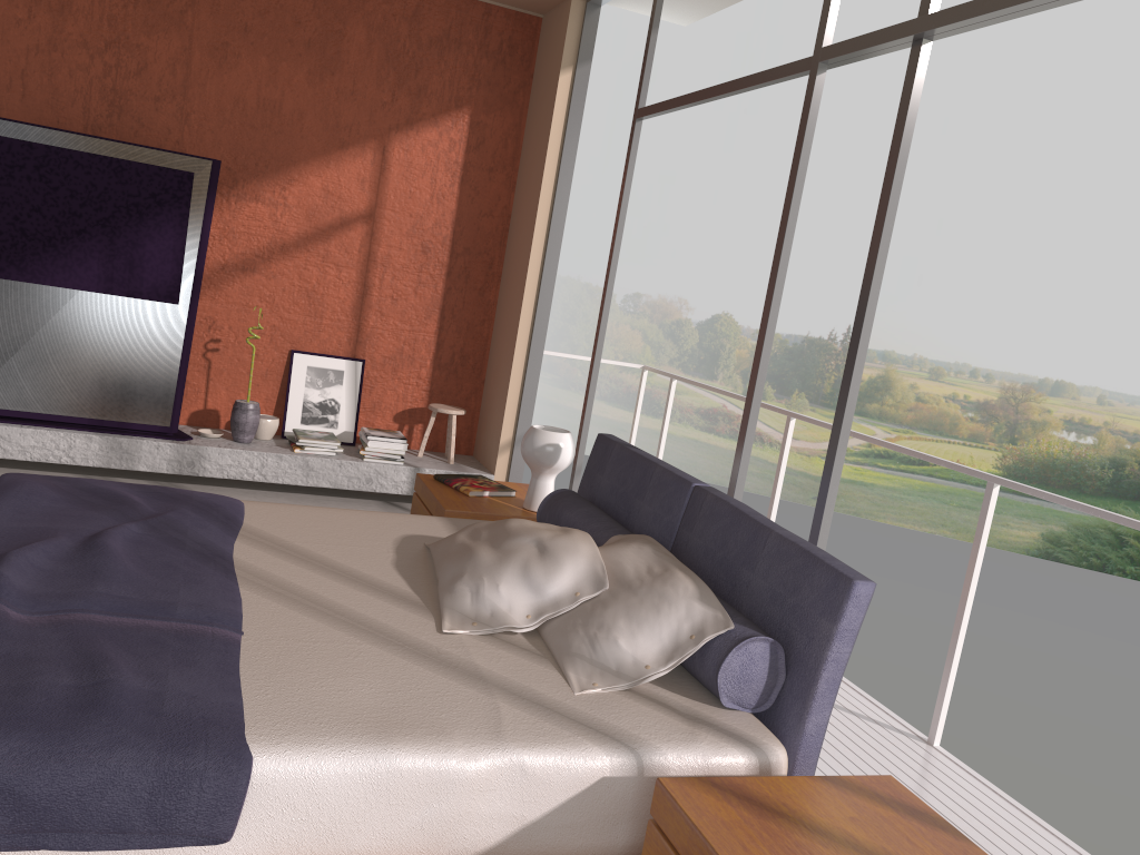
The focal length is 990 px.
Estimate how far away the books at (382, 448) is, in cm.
608.3
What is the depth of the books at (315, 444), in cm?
596.8
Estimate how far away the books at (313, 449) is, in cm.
597.5
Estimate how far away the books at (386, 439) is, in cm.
607.9
